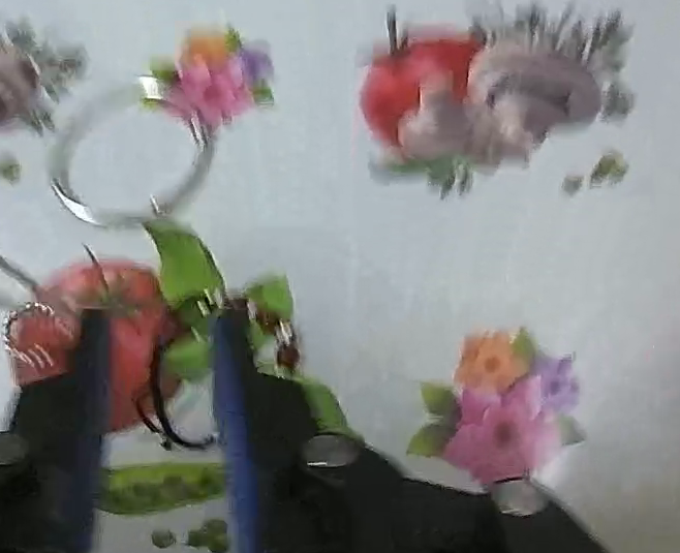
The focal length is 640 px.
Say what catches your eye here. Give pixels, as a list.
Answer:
- silver ring (131, 150)

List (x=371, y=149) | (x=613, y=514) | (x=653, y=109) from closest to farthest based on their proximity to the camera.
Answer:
(x=613, y=514)
(x=653, y=109)
(x=371, y=149)

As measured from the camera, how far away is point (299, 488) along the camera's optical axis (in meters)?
0.082

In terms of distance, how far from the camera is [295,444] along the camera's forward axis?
0.293 ft

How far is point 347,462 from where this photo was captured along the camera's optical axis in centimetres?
8.6

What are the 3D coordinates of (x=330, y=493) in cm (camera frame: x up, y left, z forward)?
(-2.8, 0.0, 8.0)

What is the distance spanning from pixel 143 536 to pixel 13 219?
137mm

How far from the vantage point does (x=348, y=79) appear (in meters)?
0.257

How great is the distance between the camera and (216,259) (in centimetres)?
22.9

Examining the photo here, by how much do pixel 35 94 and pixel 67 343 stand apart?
123mm

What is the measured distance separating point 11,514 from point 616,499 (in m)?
0.177

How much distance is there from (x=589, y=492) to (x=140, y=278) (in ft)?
0.573

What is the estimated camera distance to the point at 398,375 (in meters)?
0.214

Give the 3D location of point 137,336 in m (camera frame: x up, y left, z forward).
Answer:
(-0.022, 0.071, 0.217)

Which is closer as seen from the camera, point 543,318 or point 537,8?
point 543,318

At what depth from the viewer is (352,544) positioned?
0.072m

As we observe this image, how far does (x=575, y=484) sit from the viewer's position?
185 millimetres

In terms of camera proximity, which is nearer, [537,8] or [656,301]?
[656,301]
